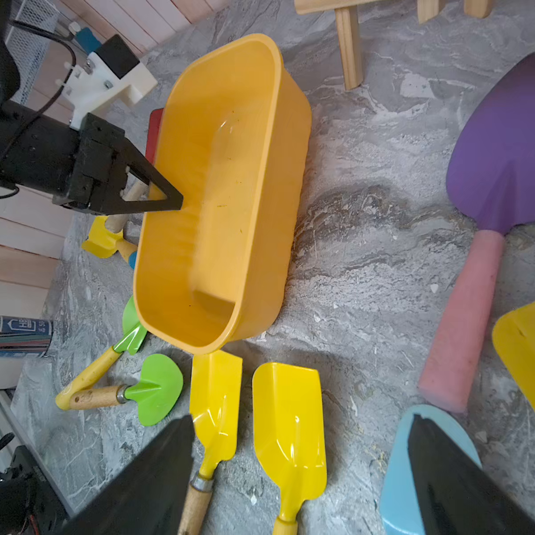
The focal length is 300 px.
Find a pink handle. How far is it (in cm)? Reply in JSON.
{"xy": [446, 380], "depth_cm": 16.2}
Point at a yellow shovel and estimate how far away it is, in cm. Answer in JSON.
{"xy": [286, 387], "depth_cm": 23.9}
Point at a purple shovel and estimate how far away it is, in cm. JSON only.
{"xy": [518, 157], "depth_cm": 19.5}
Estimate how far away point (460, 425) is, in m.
0.173
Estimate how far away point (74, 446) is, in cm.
41.9
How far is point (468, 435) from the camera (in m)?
0.181
